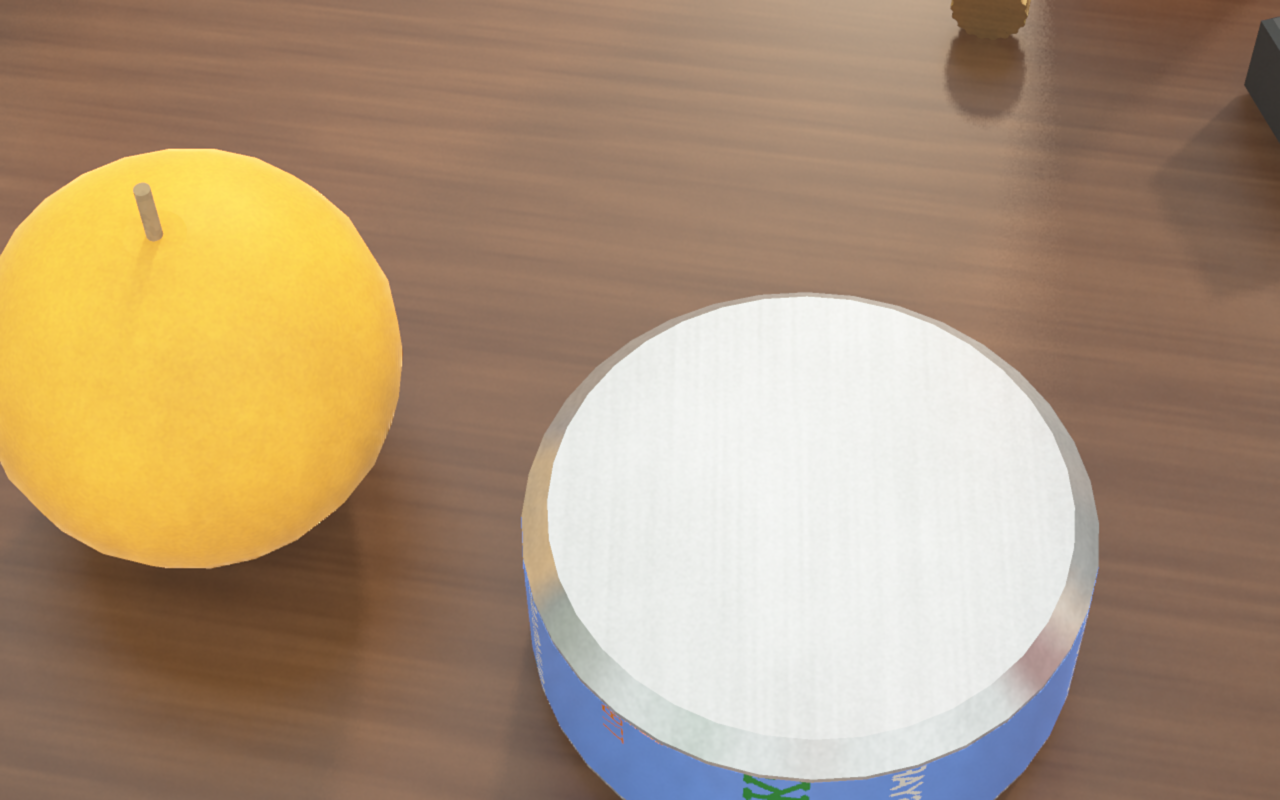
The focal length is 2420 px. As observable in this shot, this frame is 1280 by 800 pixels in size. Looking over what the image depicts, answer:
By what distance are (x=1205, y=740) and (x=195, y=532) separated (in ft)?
0.511

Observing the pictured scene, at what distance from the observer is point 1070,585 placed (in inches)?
13.62

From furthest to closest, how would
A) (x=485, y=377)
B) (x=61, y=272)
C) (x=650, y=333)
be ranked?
1. (x=485, y=377)
2. (x=650, y=333)
3. (x=61, y=272)

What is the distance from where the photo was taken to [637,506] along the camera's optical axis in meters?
0.355

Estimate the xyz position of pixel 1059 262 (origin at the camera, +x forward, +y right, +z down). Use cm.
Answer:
(42.4, 7.3, -2.4)

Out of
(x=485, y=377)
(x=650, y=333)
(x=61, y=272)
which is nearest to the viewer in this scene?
(x=61, y=272)

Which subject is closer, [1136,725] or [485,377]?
[1136,725]

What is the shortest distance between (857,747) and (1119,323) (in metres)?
0.116

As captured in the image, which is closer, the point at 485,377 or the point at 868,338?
the point at 868,338

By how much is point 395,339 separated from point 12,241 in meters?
0.059

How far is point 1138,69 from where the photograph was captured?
45.0 cm

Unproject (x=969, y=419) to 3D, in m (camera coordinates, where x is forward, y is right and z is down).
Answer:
(0.362, 0.049, 0.003)

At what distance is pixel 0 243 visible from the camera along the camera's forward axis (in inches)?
16.99

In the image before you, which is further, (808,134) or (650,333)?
(808,134)

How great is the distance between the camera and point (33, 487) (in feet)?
1.183

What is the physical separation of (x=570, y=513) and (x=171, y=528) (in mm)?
59

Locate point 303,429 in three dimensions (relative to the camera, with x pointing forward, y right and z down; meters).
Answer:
(0.355, -0.049, 0.004)

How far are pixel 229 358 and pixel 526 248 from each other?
0.302 ft

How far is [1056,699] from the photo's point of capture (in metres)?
0.354

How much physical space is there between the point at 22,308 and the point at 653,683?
4.22 inches

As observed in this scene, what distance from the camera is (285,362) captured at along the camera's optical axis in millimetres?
351

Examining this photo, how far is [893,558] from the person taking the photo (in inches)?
13.72

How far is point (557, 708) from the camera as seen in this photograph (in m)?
0.364
